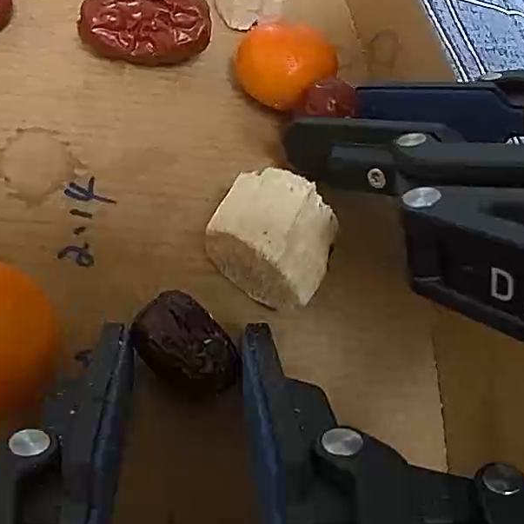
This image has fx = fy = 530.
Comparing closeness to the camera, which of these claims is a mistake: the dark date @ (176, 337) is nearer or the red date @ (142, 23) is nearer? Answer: the red date is nearer
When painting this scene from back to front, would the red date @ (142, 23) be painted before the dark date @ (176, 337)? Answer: yes
